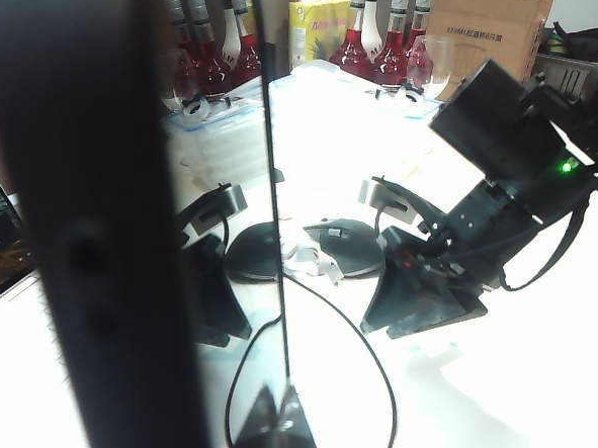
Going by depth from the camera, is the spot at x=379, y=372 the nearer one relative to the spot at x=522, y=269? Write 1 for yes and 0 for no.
1
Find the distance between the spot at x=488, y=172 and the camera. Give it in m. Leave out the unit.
0.318
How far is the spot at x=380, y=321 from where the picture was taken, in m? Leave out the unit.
0.375
